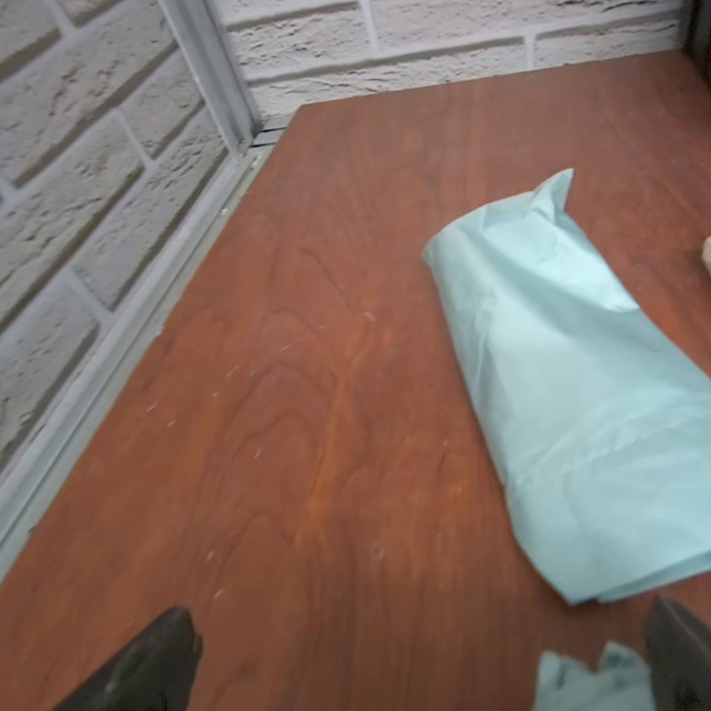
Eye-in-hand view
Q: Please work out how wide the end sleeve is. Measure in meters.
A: About 0.080 m, judging by the image.
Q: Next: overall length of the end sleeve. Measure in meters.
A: Maybe 0.168 m.
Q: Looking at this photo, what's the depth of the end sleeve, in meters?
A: The depth is 0.159 m.
